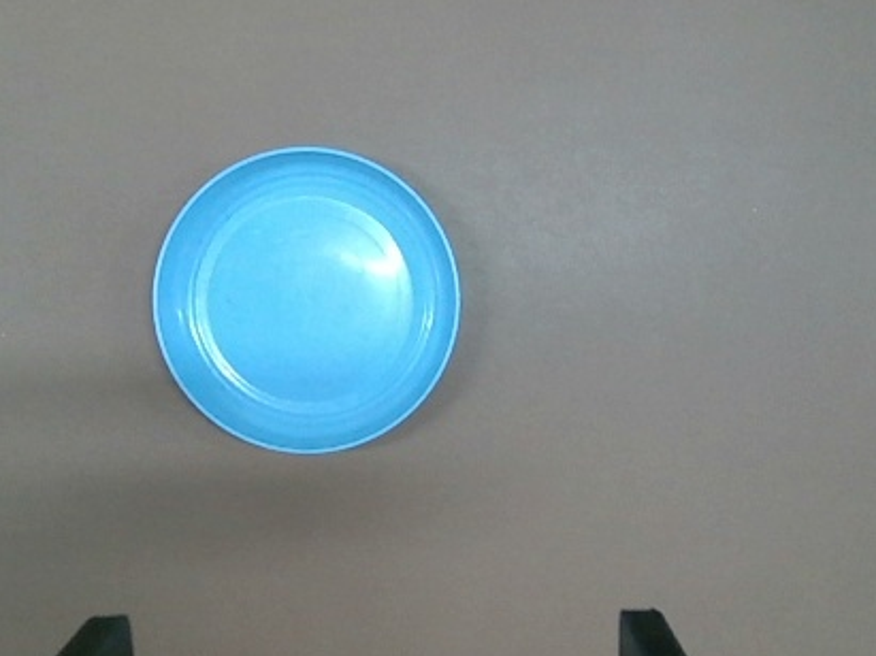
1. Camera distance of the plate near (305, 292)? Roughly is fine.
Estimated at 54 cm.
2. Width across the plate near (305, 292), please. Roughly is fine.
That'd be about 20 cm.
